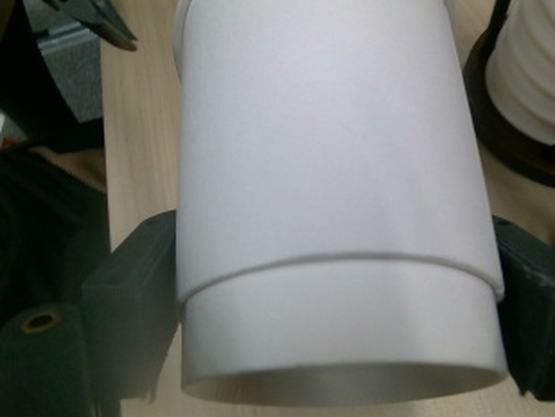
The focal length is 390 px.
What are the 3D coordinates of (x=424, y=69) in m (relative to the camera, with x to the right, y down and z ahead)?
(0.026, -0.024, 0.068)

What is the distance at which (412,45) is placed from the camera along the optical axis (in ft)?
0.224

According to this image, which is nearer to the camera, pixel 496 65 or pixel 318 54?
pixel 318 54

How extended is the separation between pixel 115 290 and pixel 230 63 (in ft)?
0.139

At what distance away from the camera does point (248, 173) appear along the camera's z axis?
0.059 m

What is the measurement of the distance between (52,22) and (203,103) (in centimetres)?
141.3

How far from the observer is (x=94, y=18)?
0.106 metres

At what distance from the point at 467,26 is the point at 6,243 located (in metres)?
0.311

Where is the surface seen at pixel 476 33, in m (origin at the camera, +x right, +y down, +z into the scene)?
(0.112, -0.099, 0.216)

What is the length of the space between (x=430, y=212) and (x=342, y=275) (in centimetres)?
1.7

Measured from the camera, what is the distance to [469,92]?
19.2cm

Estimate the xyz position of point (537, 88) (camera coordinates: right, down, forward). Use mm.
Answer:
(106, -49, 156)

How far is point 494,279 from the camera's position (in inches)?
2.34

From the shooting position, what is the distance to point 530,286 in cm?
6.4

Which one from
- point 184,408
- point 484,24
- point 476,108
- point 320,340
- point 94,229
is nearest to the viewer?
point 320,340

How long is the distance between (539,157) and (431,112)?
0.143 metres

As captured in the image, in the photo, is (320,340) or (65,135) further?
(65,135)

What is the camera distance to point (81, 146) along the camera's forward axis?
379mm

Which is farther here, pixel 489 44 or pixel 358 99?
pixel 489 44

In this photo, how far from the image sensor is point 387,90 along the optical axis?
0.062 meters

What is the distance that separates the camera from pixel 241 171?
60mm

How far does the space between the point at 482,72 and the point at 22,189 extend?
12.15 inches

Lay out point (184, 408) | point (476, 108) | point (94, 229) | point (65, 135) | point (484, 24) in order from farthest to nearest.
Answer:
point (65, 135)
point (94, 229)
point (484, 24)
point (476, 108)
point (184, 408)
